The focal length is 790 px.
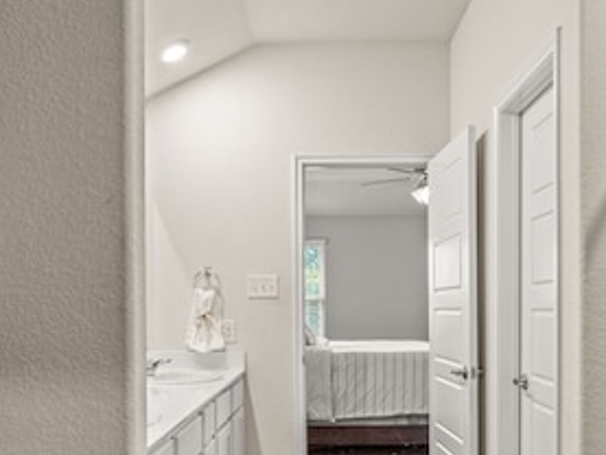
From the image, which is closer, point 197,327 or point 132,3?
point 132,3

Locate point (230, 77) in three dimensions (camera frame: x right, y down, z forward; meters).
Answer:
(-0.39, -0.81, 4.45)

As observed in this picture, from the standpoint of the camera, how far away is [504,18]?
10.4ft

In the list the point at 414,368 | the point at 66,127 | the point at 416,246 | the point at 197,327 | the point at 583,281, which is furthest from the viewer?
the point at 416,246

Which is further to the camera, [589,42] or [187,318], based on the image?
[187,318]

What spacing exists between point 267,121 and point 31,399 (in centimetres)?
312

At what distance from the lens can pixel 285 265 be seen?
4.33 m

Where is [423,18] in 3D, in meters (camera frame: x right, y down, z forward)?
(0.61, -1.04, 4.11)

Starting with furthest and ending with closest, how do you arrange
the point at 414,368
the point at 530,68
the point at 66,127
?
the point at 414,368
the point at 530,68
the point at 66,127

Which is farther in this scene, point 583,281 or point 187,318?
point 187,318

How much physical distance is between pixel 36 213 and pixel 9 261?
0.10 meters

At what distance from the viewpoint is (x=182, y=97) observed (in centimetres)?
445

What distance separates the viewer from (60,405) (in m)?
1.44

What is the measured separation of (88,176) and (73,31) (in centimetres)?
27

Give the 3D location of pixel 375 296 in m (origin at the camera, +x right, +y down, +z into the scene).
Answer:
(0.88, 0.84, 9.50)

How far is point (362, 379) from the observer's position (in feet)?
20.1

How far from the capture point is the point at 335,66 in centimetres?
443

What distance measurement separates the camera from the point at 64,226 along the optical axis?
1468 mm

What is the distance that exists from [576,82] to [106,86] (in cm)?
135

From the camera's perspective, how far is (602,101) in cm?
218

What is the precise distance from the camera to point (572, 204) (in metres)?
2.26

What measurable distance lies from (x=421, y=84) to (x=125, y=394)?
3.31 m

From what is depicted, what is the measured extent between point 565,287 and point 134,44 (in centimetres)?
142
